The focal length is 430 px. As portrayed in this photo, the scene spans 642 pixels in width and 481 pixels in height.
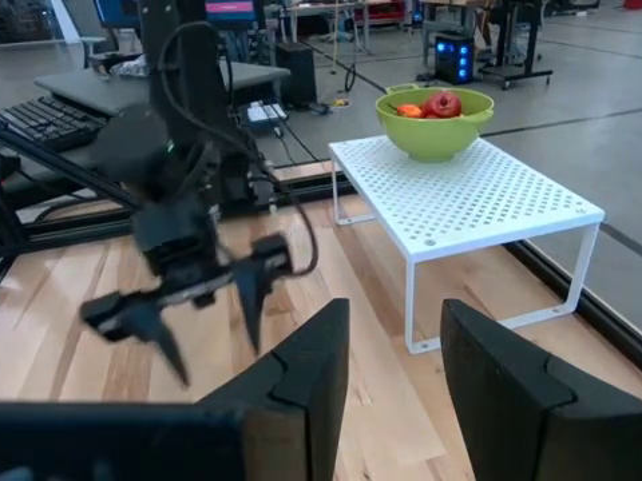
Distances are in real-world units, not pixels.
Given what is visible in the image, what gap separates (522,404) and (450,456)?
35.5 cm

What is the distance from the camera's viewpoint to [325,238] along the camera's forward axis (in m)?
0.689

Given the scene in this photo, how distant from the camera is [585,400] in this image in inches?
2.19

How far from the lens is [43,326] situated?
1.870ft

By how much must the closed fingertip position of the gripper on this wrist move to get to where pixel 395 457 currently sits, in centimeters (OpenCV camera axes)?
(4.5, 17.0, 26.3)

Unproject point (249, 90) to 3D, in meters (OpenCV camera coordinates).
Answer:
(-0.177, -0.377, 1.102)

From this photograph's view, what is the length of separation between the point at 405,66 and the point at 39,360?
5.146m

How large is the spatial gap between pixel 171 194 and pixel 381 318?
0.278 metres

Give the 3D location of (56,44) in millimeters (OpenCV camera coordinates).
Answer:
(-3113, -2321, 5364)

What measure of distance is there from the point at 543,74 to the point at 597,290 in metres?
3.792

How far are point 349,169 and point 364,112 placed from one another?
3575 mm

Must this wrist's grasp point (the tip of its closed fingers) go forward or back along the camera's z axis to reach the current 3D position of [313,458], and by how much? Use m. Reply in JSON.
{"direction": "back", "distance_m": 0.044}

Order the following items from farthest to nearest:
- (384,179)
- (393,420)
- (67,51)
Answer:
(67,51)
(384,179)
(393,420)

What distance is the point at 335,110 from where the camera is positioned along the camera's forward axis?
4068 millimetres

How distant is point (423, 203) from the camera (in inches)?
18.71

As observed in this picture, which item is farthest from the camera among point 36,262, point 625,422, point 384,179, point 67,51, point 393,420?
point 67,51

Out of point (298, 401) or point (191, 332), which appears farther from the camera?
point (191, 332)

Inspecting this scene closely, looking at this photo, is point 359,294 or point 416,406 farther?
point 359,294

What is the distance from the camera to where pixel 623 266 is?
1.995 m

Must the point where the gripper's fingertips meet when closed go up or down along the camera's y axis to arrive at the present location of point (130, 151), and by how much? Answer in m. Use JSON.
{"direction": "up", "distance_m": 0.091}

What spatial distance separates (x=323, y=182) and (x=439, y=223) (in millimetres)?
425

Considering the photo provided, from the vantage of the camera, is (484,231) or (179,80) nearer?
(484,231)

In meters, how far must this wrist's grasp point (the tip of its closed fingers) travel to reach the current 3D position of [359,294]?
0.461

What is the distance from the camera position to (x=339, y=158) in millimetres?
609

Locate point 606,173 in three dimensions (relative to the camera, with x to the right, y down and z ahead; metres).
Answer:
(1.983, -0.471, 2.835)

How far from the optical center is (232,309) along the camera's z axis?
56.4 centimetres

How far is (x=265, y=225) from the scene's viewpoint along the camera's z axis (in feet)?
2.434
